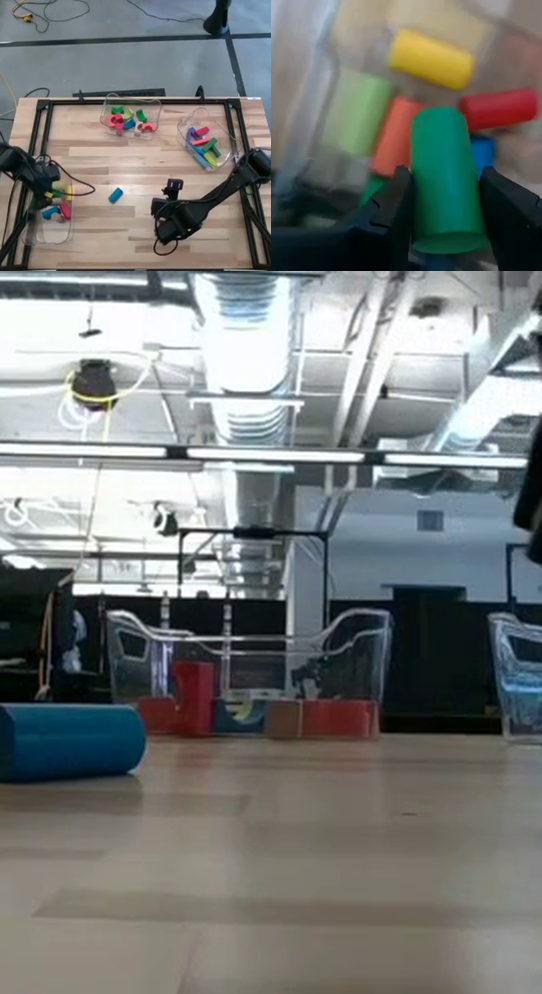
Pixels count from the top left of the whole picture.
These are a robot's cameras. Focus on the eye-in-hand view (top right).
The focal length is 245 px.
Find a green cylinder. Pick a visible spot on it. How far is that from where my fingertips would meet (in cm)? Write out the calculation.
Where the fingertips would meet: pixel (444, 180), depth ≈ 11.0 cm
Green cylinder: pixel (441, 177), depth ≈ 9.7 cm
Ahead = object depth - fingertip depth = 9.7 - 11.0 = -1.3 cm
Right of the fingertips ≈ -0.2 cm
Down from the fingertips ≈ -0.3 cm
Straight-line distance = √(ahead² + right² + down²) = √((-1.3)² + (-0.2)² + (-0.3)²) = 1.3 cm
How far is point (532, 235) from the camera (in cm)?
6.1
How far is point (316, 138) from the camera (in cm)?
20.6
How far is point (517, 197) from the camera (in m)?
0.07
